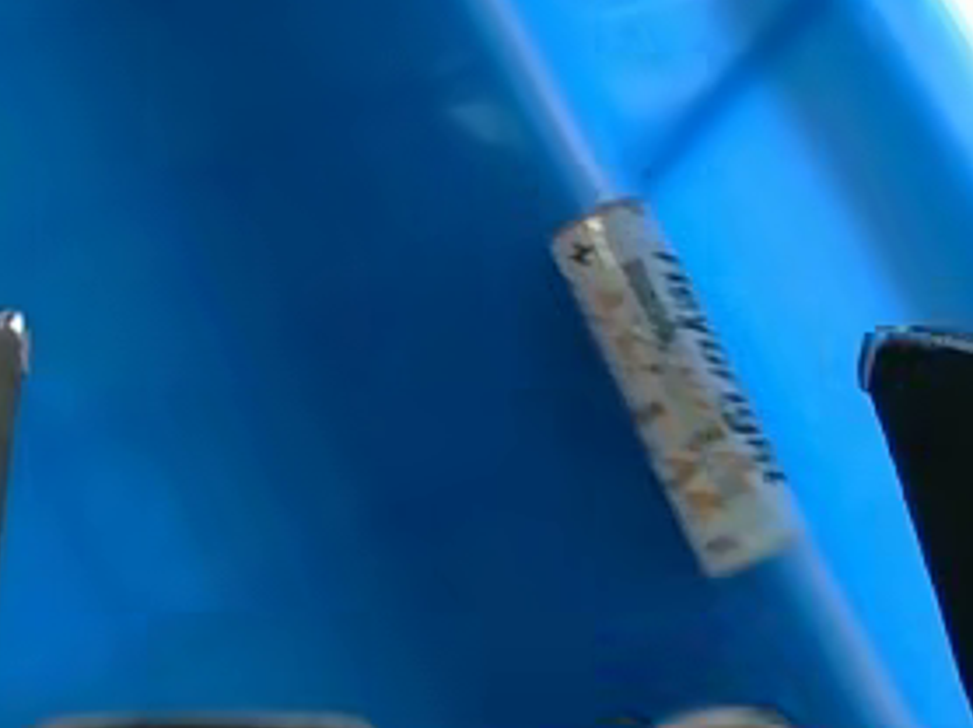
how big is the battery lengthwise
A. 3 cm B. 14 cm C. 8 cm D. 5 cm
D

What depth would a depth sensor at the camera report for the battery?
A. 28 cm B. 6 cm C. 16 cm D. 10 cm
C

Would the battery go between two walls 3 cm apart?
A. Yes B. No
A

